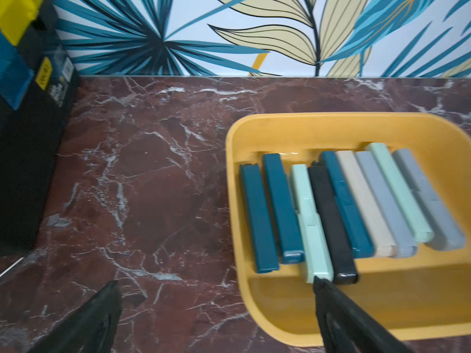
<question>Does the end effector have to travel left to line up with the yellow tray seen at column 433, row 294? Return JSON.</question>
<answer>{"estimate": false}</answer>
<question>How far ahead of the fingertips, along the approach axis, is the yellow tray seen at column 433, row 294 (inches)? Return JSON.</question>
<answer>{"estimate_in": 3.8}</answer>
